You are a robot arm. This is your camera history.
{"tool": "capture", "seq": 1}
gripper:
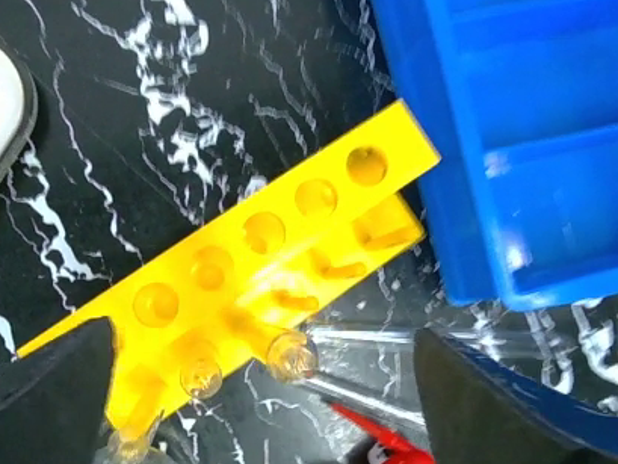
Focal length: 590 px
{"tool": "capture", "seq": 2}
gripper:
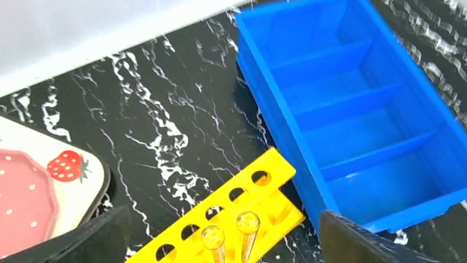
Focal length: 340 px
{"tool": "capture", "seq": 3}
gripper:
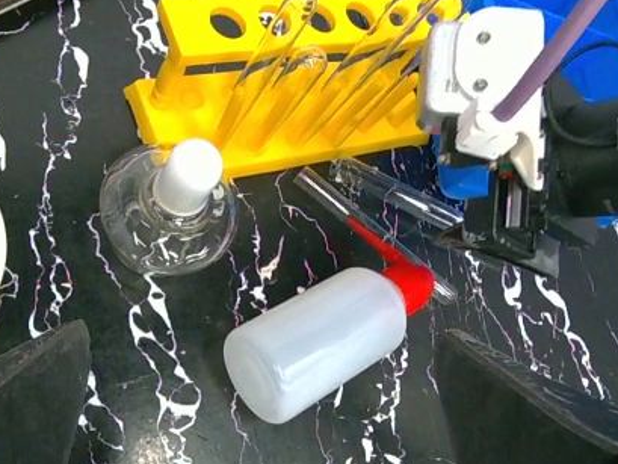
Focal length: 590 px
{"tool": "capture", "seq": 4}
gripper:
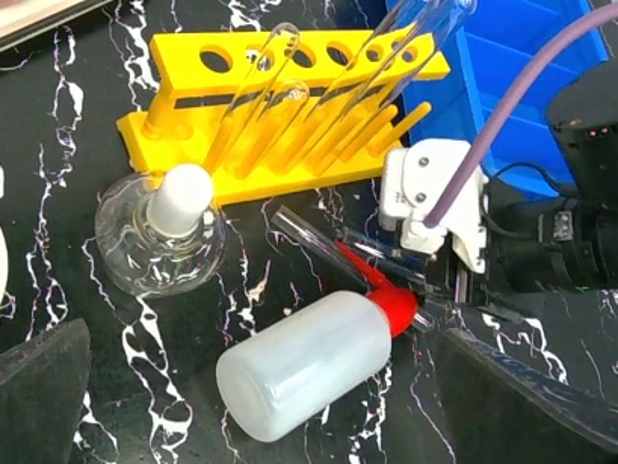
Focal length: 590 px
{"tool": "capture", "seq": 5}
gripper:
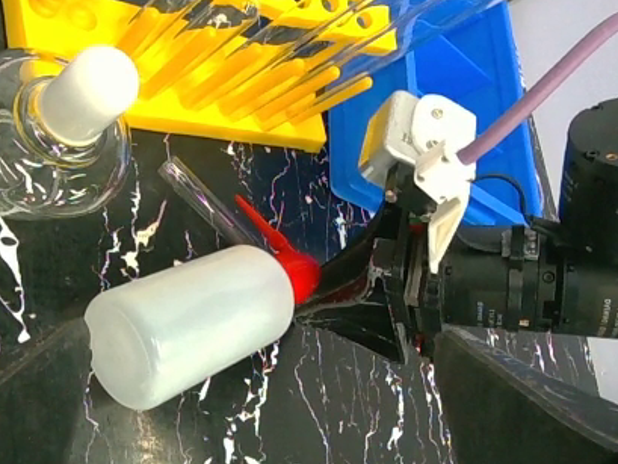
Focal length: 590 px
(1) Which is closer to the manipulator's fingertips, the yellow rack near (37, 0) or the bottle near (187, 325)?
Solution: The bottle
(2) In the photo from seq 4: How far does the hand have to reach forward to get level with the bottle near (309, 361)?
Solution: 9.5 cm
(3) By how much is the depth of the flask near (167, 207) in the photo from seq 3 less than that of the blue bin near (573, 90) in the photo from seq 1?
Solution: 10.8 cm
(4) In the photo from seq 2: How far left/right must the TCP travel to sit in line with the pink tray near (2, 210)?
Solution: Left by 28.7 cm
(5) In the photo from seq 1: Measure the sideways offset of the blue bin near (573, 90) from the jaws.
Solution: Right by 21.2 cm
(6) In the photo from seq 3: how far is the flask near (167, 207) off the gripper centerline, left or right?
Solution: Left by 5.4 cm
